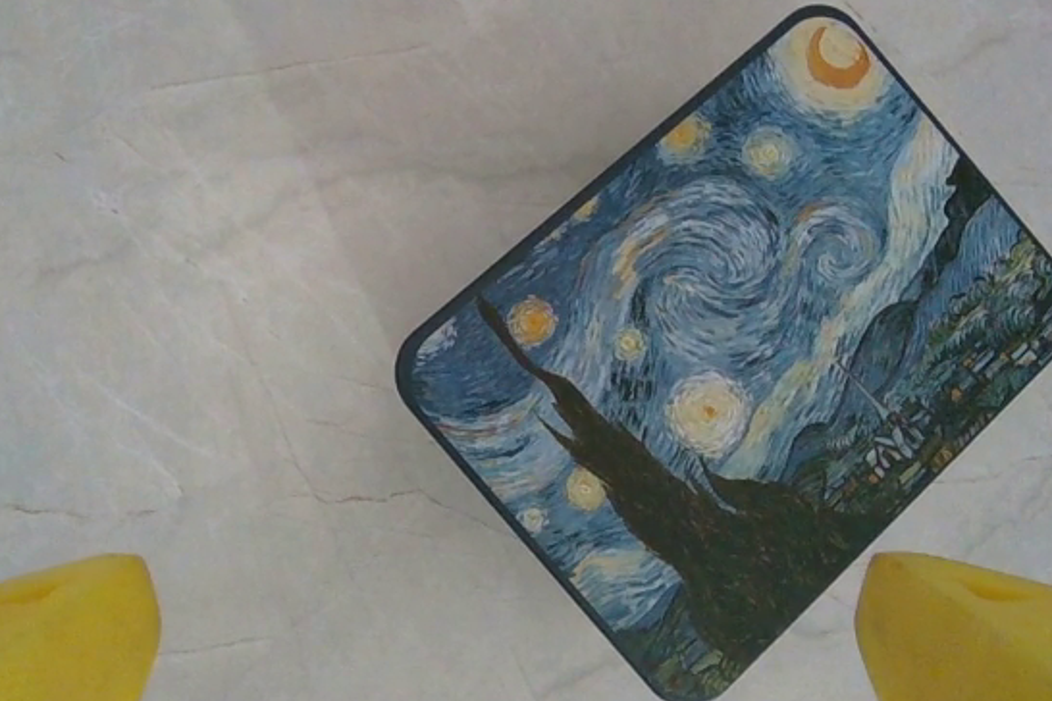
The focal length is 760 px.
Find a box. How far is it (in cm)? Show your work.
Location: (744, 364)
Endpoints: (528, 546), (973, 165)
Apparent size = √((973 − 528)² + (546 − 165)²) = 586 px
True size ≈ 17.2 cm
Distance from the camera = focal length × true size / apparent size = 760 × 17.2 / 586 = 22.3 cm
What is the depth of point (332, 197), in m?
0.28
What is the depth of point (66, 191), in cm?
26.7
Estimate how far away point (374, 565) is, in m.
0.27
